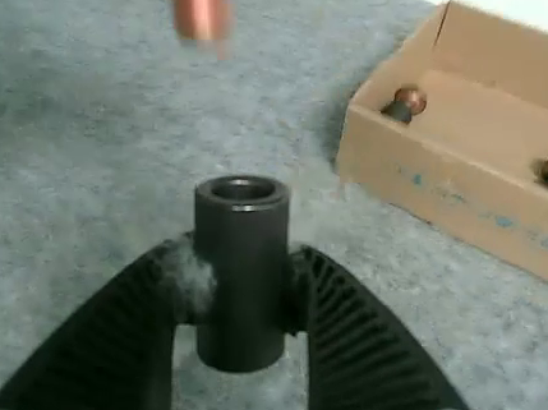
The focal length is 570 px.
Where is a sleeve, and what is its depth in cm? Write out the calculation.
Location: (242, 258)
Edge pixels: (240, 175), (240, 372)
Size in pixels = 372 - 175 = 197 px
Real size ≈ 3.8 cm
Distance = focal length × real size / size in pixels = 570 × 3.8 / 197 = 11.0 cm
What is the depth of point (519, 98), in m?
0.392
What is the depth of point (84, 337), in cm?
9.0
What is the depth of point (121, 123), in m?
0.337
